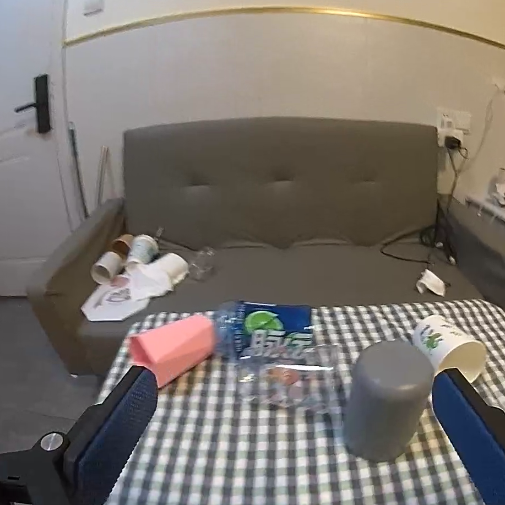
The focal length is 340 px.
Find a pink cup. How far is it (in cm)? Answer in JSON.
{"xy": [173, 348], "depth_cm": 33.6}
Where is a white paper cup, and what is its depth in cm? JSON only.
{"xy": [449, 348], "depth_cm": 31.9}
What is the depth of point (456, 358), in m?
0.34
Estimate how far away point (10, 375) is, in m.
0.91
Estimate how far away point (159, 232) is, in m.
1.12
